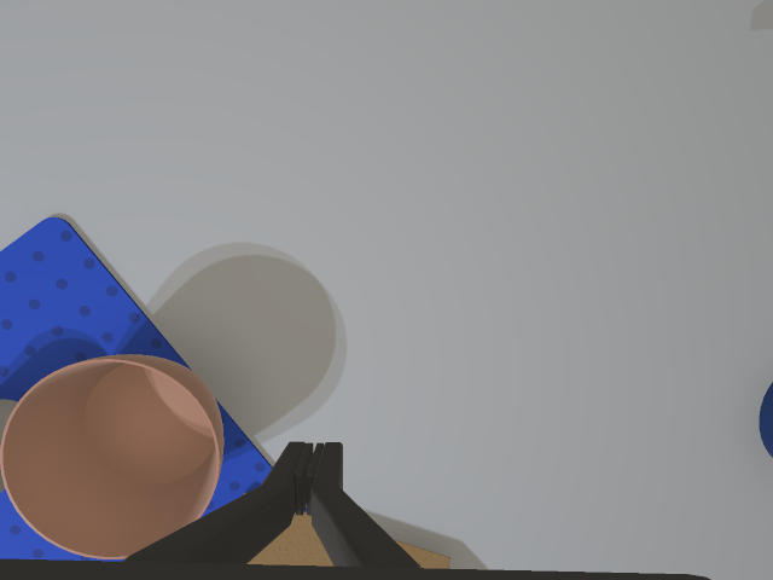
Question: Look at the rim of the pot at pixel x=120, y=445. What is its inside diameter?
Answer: approx. 0.108 meters

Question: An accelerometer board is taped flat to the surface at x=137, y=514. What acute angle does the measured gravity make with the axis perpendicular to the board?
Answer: approx. 74 deg

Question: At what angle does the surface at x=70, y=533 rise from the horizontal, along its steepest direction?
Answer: approx. 83 deg

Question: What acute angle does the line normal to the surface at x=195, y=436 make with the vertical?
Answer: approx. 0 deg

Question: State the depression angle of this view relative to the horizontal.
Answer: approx. 82 deg

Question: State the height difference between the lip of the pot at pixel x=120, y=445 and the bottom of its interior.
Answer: approx. 0.053 meters

